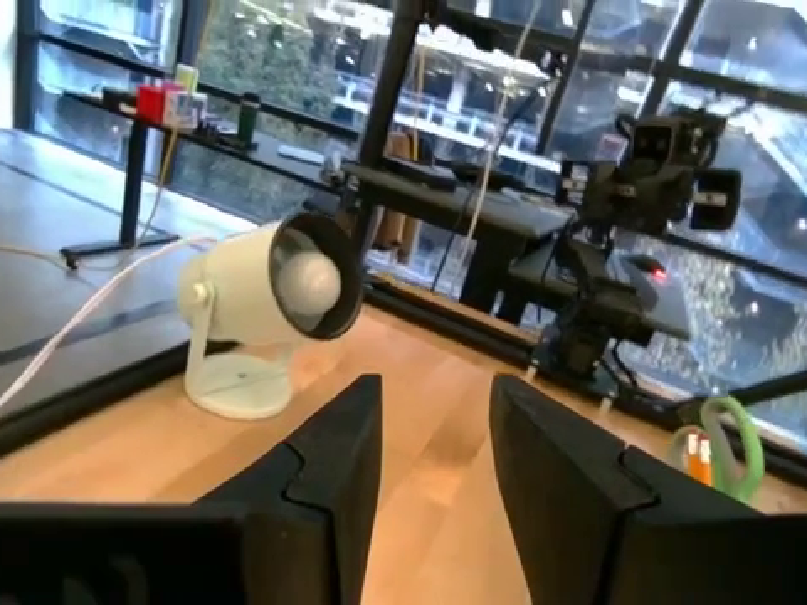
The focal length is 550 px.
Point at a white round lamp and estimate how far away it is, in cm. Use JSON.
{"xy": [271, 288], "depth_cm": 42.6}
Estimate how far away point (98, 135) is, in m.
3.594
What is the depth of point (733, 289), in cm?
272.4
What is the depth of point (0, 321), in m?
1.774
